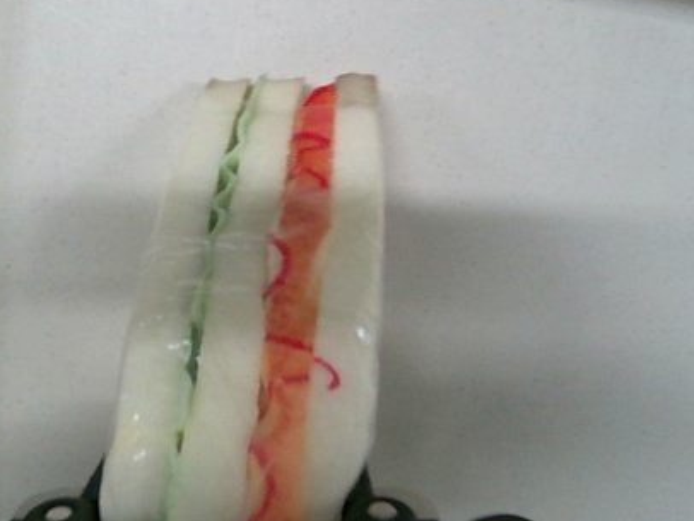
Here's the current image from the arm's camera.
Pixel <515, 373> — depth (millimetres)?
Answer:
217
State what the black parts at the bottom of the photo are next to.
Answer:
The black parts are next to the lower end of the wrapped sandwich, one on each side.
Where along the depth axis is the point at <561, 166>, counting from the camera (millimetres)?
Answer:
204
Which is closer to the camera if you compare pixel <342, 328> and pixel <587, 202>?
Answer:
pixel <342, 328>
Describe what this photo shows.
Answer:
A sandwich in clear plastic wrap is seen up close against a plain, pale surface. It has thick white bread with a green layer and an orange-red layer between the slices. Black gripper parts are visible along the bottom edge, and soft grey shadows fall across the background.
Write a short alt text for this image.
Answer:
Wrapped sandwich near a black gripper
